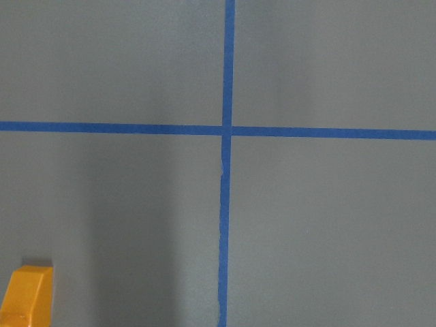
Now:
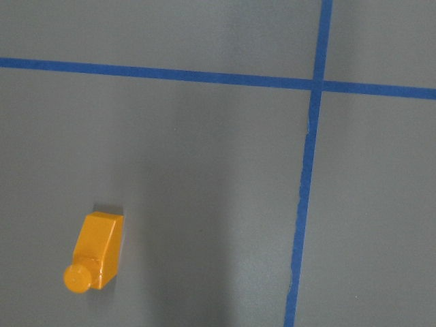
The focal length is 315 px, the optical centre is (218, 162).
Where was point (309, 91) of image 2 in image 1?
[220, 136]
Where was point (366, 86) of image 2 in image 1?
[269, 130]
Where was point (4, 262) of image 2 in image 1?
out of view
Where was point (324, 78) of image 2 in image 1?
[232, 124]
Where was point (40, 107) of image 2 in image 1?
out of view
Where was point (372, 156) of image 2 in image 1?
[280, 190]
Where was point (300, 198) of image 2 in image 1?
[220, 234]
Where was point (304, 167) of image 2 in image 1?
[221, 205]
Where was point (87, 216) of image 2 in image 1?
[14, 273]
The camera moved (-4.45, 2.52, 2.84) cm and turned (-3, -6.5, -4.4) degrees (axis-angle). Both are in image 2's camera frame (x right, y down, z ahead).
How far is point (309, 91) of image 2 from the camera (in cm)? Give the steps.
Same point in image 1: (220, 136)
Lens distortion: small
Corrected for the turn = (220, 136) rotated by (3, 6.5, 4.4) degrees = (259, 121)
Shift in x = 259 - 309 = -50 px
Pixels from centre = 259 - 218 = 41 px
Depth = (focal length * move right - pixels from centre * move ahead) / shift = (315 * (-4.45) - 41 * 2.84) / (-50) = (-1401.75 - 116.44) / (-50) = -1518.19 / (-50) = 30.4 cm
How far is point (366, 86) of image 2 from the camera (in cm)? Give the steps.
Same point in image 1: (269, 130)
Lens distortion: small
Corrected for the turn = (269, 130) rotated by (3, 6.5, 4.4) degrees = (310, 118)
Shift in x = 310 - 366 = -56 px
Pixels from centre = 310 - 218 = 92 px
Depth = (focal length * move right - pixels from centre * move ahead) / shift = (315 * (-4.45) - 92 * 2.84) / (-56) = (-1401.75 - 261.28) / (-56) = -1663.03 / (-56) = 29.7 cm
